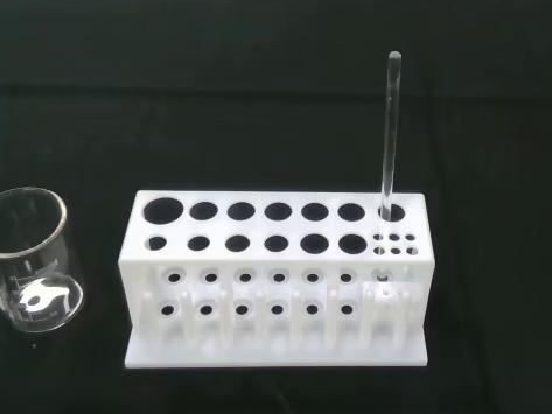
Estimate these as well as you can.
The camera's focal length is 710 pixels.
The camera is 499 millimeters above the work surface.
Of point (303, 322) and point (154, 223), point (154, 223) is higher.
